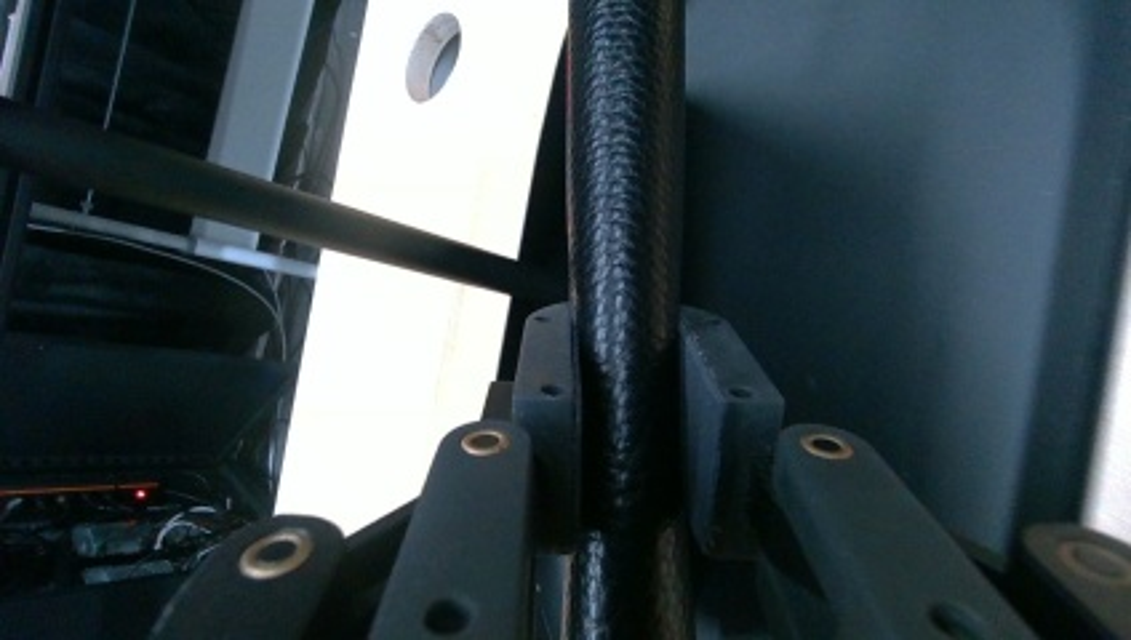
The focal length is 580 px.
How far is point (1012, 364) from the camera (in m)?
0.135
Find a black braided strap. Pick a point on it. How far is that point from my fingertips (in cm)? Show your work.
Where the fingertips would meet: pixel (615, 358), depth ≈ 11.4 cm
Black braided strap: pixel (625, 33), depth ≈ 9.5 cm
Ahead = object depth - fingertip depth = 9.5 - 11.4 = -1.9 cm
Right of the fingertips ≈ 0.0 cm
Down from the fingertips ≈ -5.5 cm
Total distance = √(ahead² + right² + down²) = √((-1.9)² + 0.0² + (-5.5)²) = 5.8 cm
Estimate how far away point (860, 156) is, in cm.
16.5
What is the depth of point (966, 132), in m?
0.147
